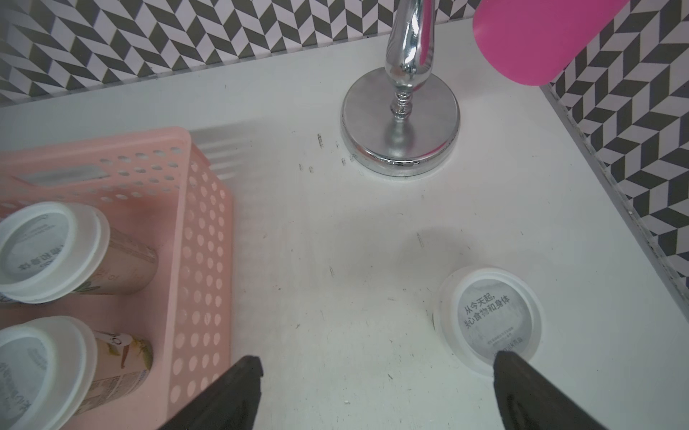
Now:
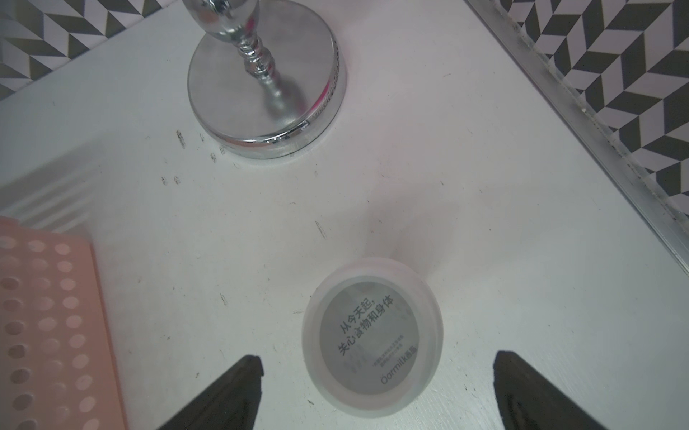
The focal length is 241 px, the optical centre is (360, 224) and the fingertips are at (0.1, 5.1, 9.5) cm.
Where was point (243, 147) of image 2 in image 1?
[371, 160]
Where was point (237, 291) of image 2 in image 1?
[344, 268]
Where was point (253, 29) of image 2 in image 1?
[417, 89]
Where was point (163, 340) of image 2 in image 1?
[274, 289]
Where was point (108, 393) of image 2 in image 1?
[225, 317]
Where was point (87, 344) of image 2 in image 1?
[222, 272]
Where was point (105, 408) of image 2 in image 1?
[223, 328]
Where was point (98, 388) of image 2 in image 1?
[222, 310]
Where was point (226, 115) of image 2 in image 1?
[361, 132]
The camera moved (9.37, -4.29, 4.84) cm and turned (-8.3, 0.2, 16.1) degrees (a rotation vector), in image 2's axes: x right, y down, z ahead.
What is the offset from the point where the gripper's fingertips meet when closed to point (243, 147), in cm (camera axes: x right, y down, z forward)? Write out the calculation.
Match in image 1: (371, 160)
Lens distortion: small
Without the rotation = (371, 160) rotated by (8.3, -0.2, -16.1) degrees = (347, 121)
Disparity in x = 347 - 243 = 104 px
Pixels from centre = 347 - 360 = -13 px
Depth = (focal length * move right - pixels from centre * move ahead) / disparity = (241 * 9.37 - (-13) * 4.84) / 104 = (2258.17 - (-62.92)) / 104 = 2321.09 / 104 = 22.3 cm
Right of the camera ~ -10.9 cm
Down from the camera ~ -6.7 cm
From the fingertips = (right, down, depth) - fingertips = (-10.9, -6.7, 22.3) - (0.1, 5.1, 9.5) = (-11.0, -11.8, 12.8) cm
Between the fingers? no
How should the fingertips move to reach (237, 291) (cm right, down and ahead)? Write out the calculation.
Match in image 1: (344, 268)
Lens distortion: small
Without the rotation = (344, 268) rotated by (8.3, -0.2, -16.1) degrees = (351, 236)
Disparity in x = 351 - 237 = 114 px
Pixels from centre = 351 - 360 = -9 px
Depth = (focal length * move right - pixels from centre * move ahead) / disparity = (241 * 9.37 - (-9) * 4.84) / 114 = (2258.17 - (-43.56)) / 114 = 2301.73 / 114 = 20.2 cm
Right of the camera ~ -10.4 cm
Down from the camera ~ 5.3 cm
From the fingertips = (right, down, depth) - fingertips = (-10.4, 5.3, 20.2) - (0.1, 5.1, 9.5) = (-10.5, 0.2, 10.7) cm
Between the fingers? no
